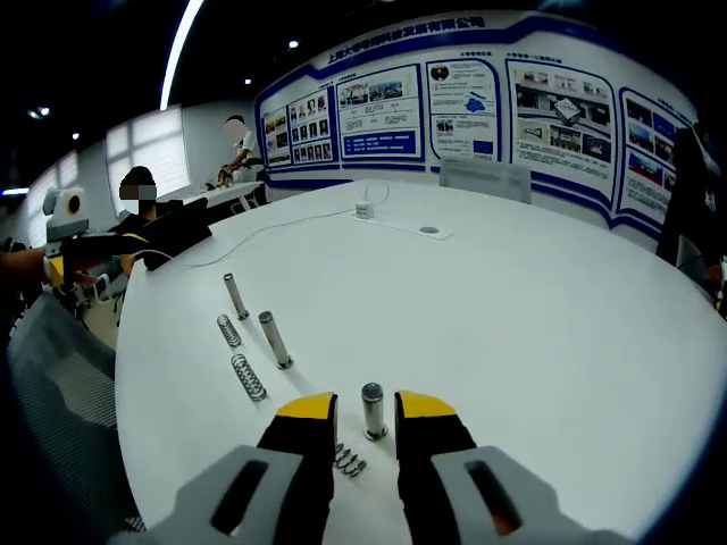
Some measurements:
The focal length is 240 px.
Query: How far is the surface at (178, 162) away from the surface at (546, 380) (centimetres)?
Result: About 493.3 cm.
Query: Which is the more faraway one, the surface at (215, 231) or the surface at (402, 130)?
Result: The surface at (402, 130).
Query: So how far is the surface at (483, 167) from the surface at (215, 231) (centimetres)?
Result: About 106.7 cm.
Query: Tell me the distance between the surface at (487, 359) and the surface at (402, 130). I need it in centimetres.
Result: About 244.7 cm.
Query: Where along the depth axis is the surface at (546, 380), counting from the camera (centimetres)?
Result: About 15.6 cm.
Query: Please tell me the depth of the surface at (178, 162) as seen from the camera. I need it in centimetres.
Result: About 286.4 cm.
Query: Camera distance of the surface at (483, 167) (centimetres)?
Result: About 87.3 cm.
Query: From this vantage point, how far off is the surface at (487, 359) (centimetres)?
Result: About 19.0 cm.
